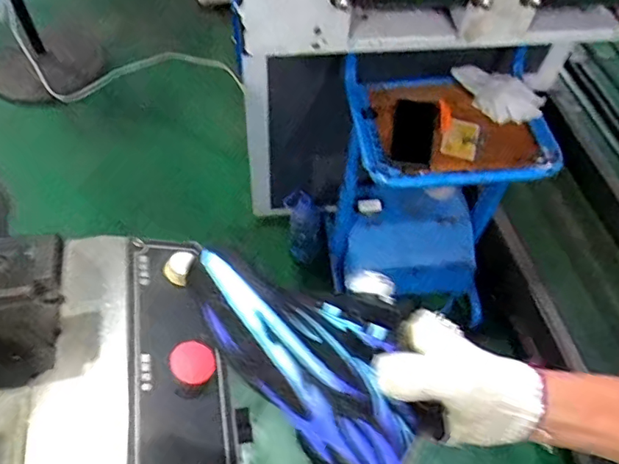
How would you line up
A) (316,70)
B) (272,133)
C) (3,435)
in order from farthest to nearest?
1. (272,133)
2. (316,70)
3. (3,435)

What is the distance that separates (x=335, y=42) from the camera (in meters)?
0.725

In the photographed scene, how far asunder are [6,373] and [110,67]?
6.083 feet

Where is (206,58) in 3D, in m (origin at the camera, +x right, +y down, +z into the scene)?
(-0.386, -0.650, 1.963)

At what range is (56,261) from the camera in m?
0.413

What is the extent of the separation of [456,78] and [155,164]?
3.776 ft

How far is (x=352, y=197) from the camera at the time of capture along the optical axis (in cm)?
132.4

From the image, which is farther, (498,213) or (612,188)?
(612,188)

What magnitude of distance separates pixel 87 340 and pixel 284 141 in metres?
0.912

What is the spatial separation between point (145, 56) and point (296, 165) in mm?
1005

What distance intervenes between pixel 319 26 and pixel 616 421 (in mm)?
569

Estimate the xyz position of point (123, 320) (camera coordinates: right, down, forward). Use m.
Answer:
(-0.175, 0.083, 0.492)

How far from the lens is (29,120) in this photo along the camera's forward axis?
5.952 feet

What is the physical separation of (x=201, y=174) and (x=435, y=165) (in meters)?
1.103

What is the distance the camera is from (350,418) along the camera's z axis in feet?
1.021

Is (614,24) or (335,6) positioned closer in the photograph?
(335,6)

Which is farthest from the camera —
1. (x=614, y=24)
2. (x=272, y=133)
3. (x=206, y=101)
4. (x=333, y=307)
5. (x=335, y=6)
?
(x=206, y=101)

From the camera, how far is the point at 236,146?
178.4 cm

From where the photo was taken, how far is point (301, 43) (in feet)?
2.379

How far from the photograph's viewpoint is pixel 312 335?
0.310 metres

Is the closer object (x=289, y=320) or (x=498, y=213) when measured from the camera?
(x=289, y=320)

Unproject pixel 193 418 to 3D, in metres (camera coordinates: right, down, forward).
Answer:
(-0.104, 0.169, 0.474)

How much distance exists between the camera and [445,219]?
1.358 meters
